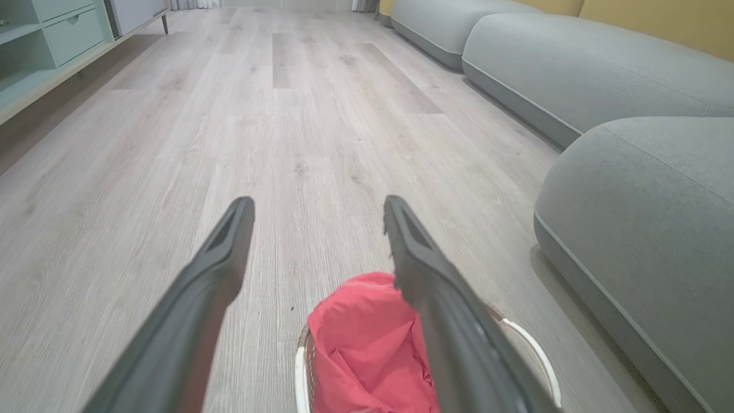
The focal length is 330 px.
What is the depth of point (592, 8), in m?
1.666
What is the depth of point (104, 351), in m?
0.546
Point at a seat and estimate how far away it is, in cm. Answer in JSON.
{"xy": [651, 203], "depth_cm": 47.7}
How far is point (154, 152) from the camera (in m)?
1.071
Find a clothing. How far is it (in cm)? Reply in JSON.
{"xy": [364, 347], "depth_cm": 47.6}
